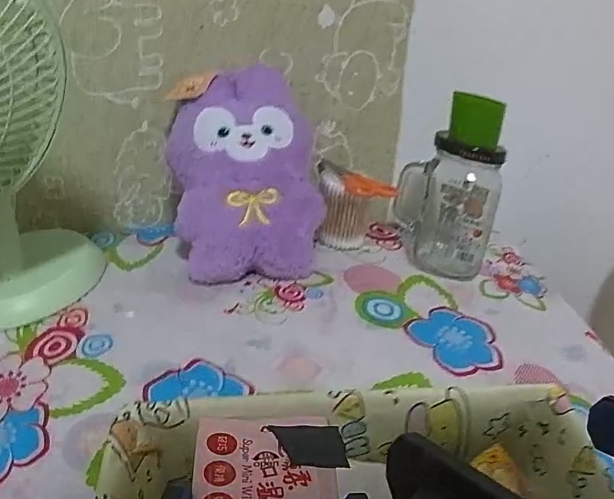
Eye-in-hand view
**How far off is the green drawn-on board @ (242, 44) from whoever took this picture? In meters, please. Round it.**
roughly 0.47 m

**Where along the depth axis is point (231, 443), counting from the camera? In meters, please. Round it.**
roughly 0.12 m

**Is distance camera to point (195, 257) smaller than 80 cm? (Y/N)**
Y

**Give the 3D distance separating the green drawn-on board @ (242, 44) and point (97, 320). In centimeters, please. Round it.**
roughly 32 cm

